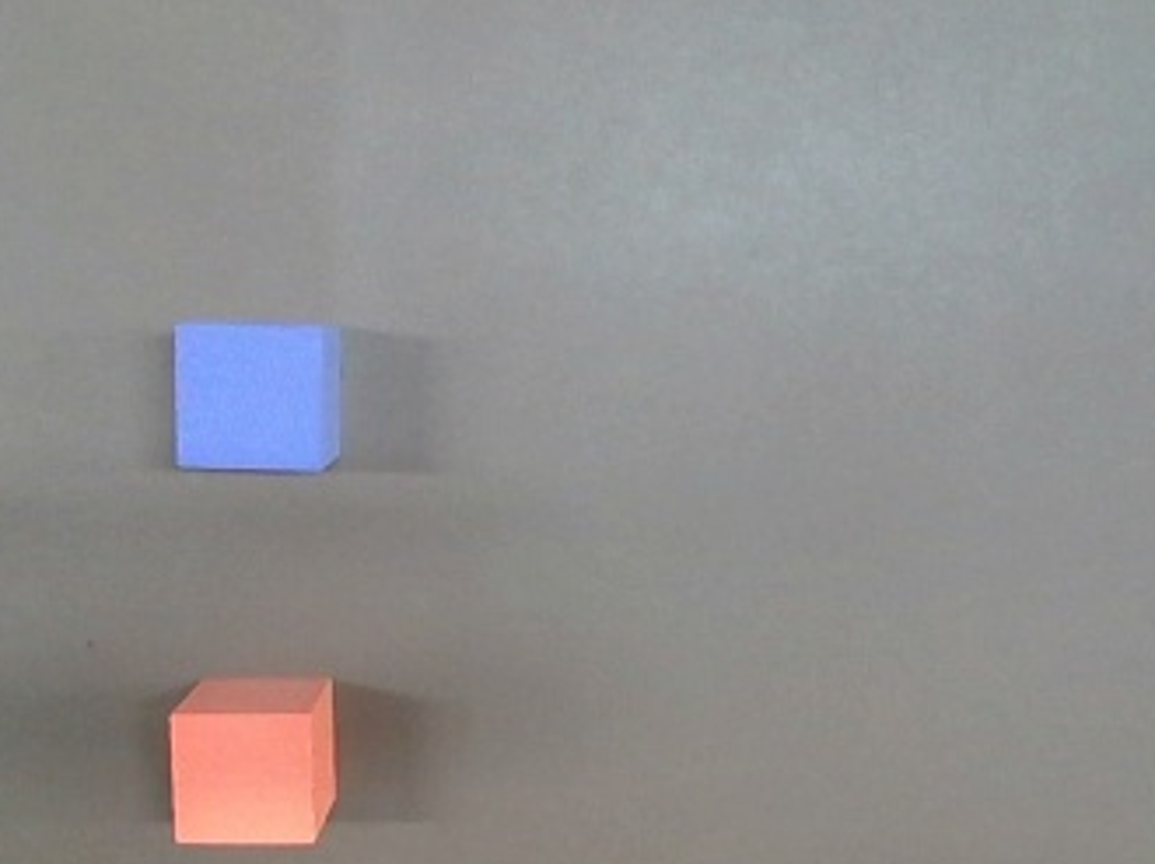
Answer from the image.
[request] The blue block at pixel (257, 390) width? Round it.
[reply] Approx. 7 cm
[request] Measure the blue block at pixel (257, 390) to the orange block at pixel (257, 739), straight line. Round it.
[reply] Approx. 15 cm
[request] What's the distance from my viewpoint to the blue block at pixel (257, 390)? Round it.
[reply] Approx. 56 cm
